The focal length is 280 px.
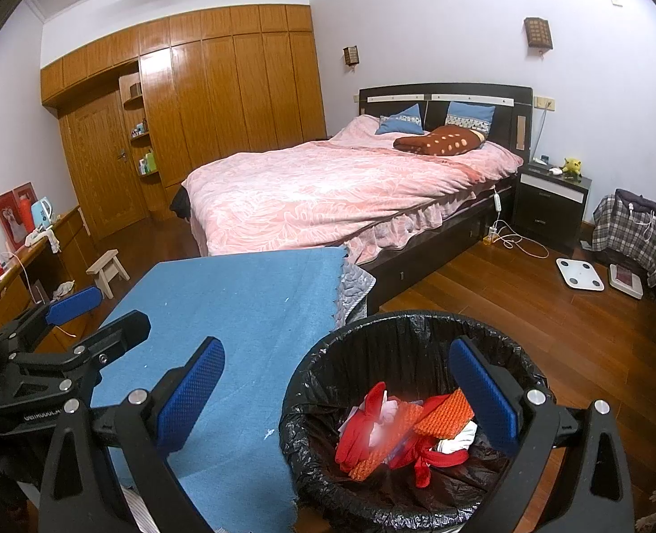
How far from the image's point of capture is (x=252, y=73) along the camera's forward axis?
8.738 feet

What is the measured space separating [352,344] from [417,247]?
857 mm

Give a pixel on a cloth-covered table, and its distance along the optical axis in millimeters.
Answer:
(229, 329), 477 millimeters

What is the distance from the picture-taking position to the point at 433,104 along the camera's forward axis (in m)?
1.97

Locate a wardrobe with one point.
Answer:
(229,91)

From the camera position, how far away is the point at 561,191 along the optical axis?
113.8 cm

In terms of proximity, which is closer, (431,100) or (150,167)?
(431,100)

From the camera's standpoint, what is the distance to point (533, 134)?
4.554ft

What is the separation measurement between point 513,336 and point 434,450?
0.85m

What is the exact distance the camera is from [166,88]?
2.20 meters

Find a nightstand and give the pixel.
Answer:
[554, 203]

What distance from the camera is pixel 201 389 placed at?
93 mm

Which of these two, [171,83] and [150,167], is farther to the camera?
[150,167]

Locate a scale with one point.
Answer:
(579, 274)

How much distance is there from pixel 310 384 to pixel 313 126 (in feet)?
12.22

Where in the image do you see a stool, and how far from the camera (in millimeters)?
(109,270), 1598 millimeters

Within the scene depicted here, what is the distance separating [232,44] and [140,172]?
6.238 feet

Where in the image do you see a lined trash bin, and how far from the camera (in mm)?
[408, 329], 421 mm

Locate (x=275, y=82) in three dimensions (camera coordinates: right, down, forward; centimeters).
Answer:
(-68.0, -232.0, 287.4)

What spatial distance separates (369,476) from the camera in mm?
309

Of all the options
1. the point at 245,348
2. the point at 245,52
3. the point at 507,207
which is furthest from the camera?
the point at 245,52

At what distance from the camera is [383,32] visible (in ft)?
6.60

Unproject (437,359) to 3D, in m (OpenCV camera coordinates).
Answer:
(0.180, 0.154, 0.409)
